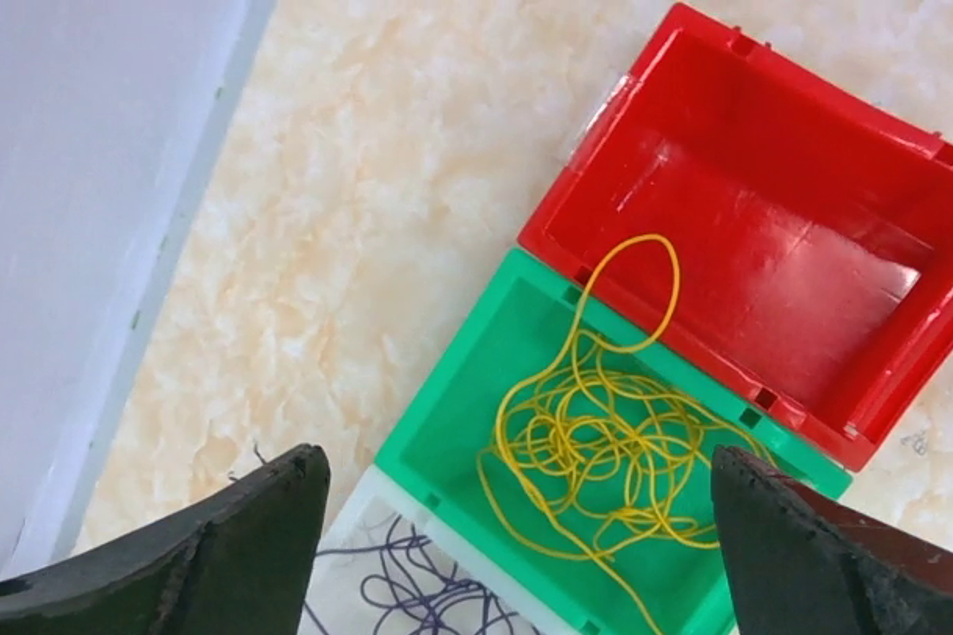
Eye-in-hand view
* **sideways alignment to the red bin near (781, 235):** Right 5in.
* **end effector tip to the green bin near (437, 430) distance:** 7in.
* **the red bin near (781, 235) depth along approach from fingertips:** 7in.
